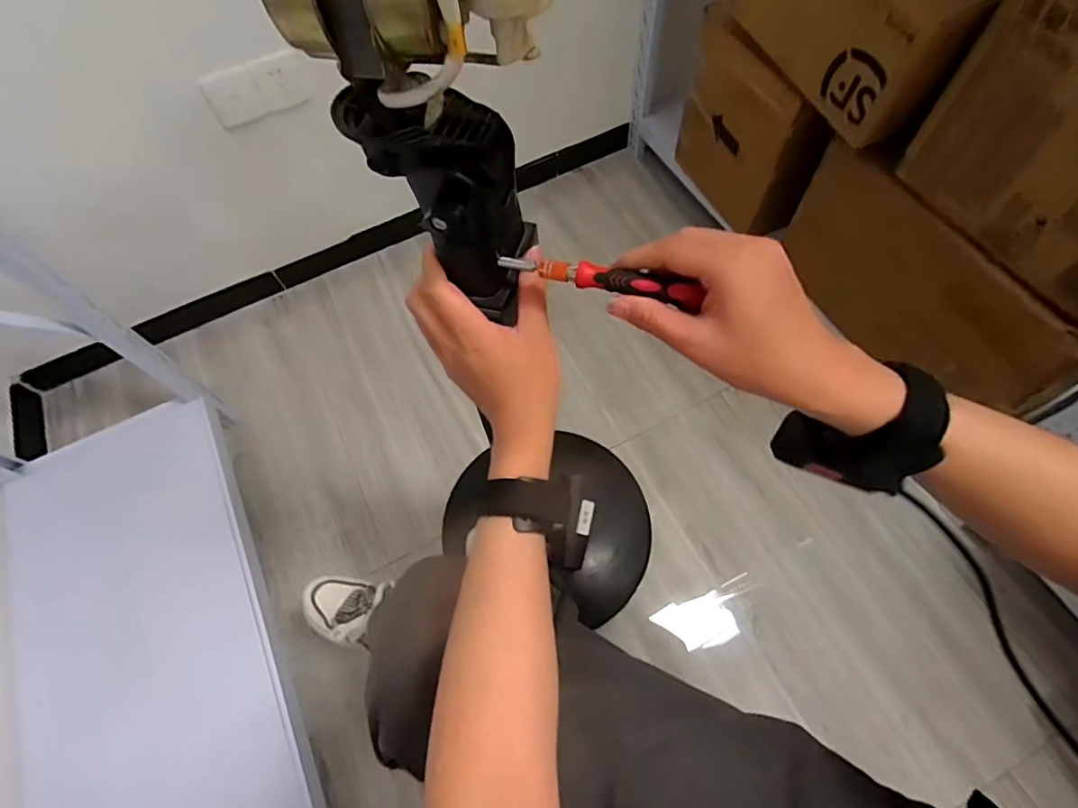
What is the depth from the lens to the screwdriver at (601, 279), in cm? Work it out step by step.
Edges: (499, 257), (702, 303)
Physical size across the view ~ 12.7 cm
Apparent size = sqrt((702 - 499)**2 + (303 - 257)**2) = 208 px
Focal length ~ 540 px
Depth = focal length * physical size / apparent size = 540 * 12.7 / 208 = 33.0 cm
